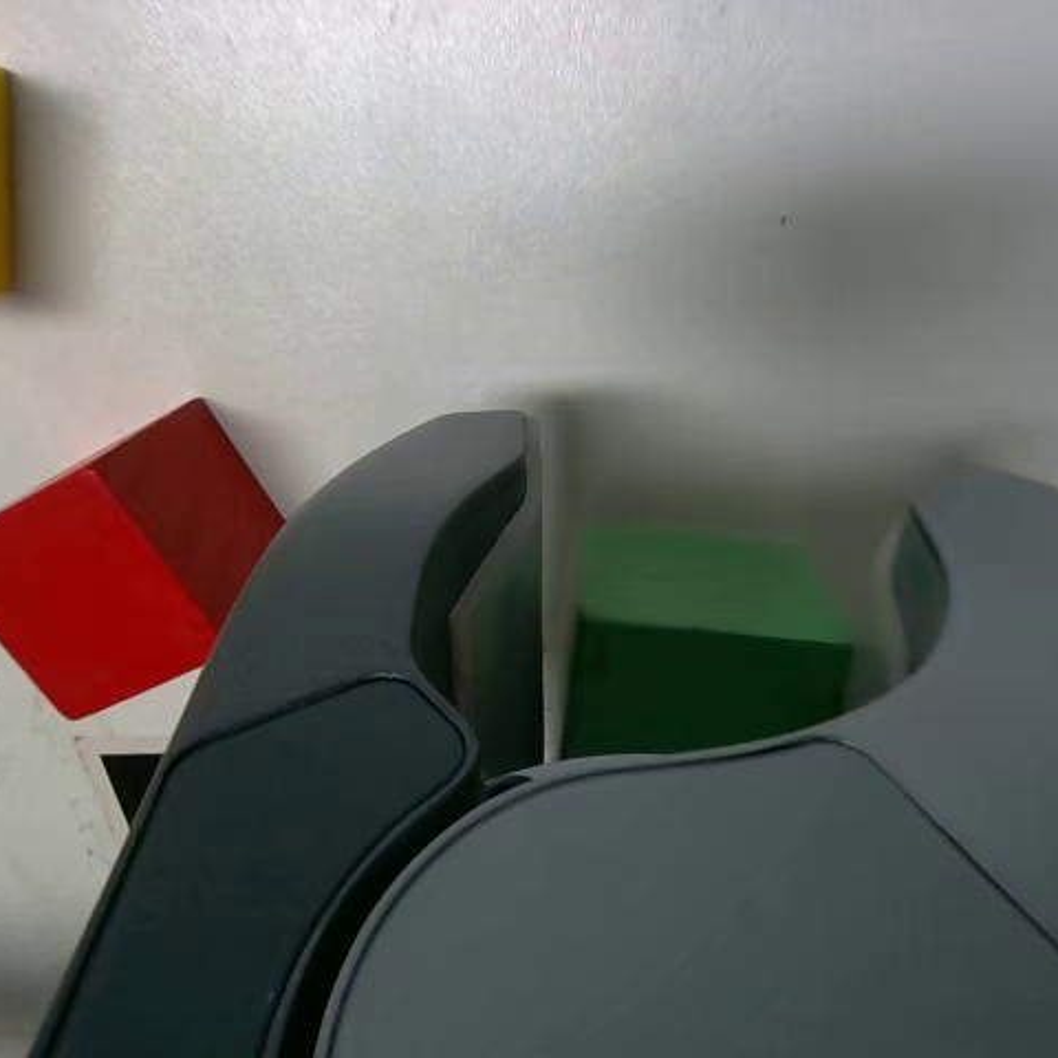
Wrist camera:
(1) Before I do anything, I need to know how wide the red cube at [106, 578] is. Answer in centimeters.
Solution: 5.7 centimeters
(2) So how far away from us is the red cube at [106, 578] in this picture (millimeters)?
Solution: 153 millimeters
